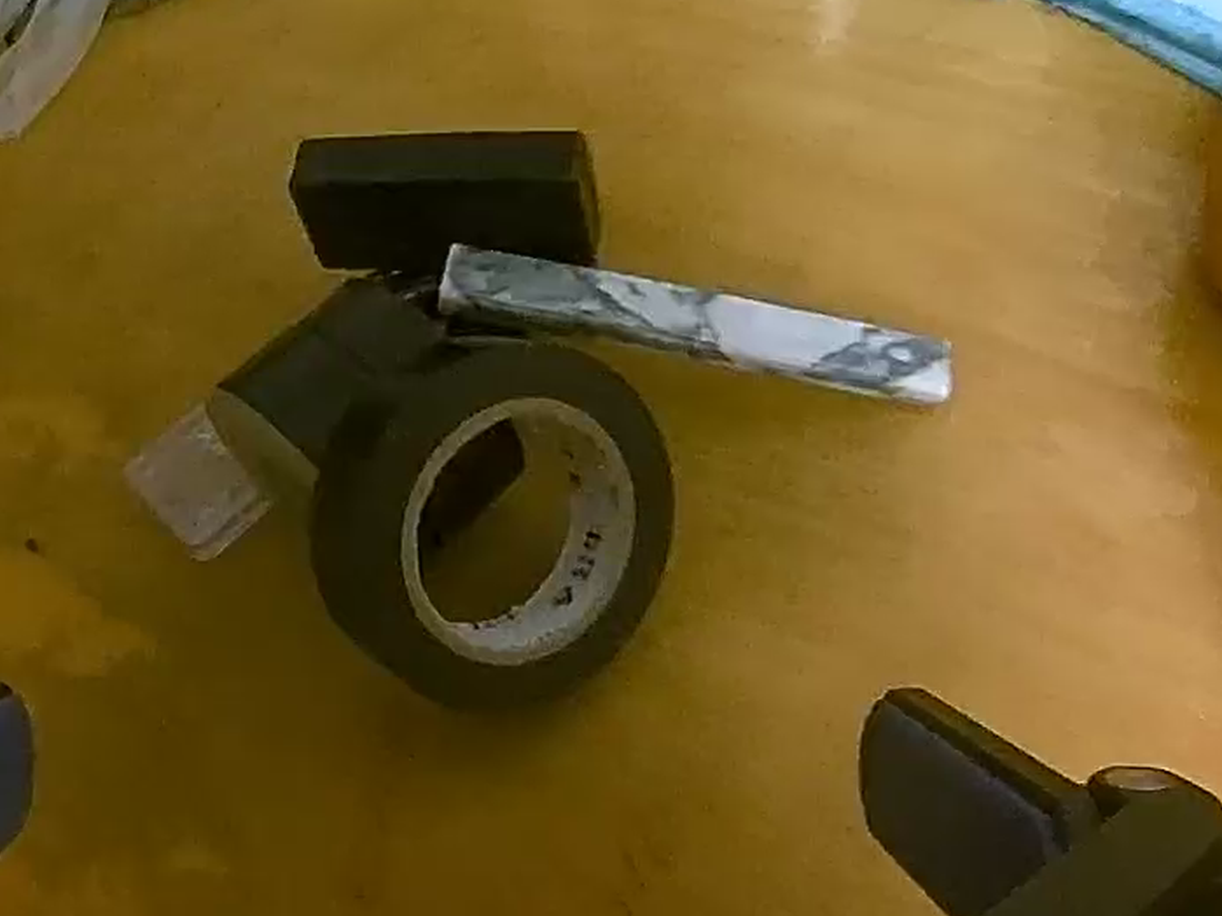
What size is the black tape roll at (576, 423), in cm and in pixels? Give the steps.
True size ≈ 7.3 cm
Edge pixels: (380, 663), (619, 376)
Size in pixels = √((619 - 380)² + (663 - 376)²) = 373 px
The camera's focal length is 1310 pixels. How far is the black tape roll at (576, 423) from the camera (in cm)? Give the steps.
Depth = focal length · true size / size in pixels = 1310 · 7.3 / 373 = 25.6 cm
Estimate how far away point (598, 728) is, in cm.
26.7
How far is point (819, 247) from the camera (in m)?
0.326
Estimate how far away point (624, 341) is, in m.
0.295
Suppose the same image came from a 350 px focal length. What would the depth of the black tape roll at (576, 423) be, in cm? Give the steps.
Depth = focal length · true size / size in pixels = 350 · 7.3 / 373 = 6.8 cm
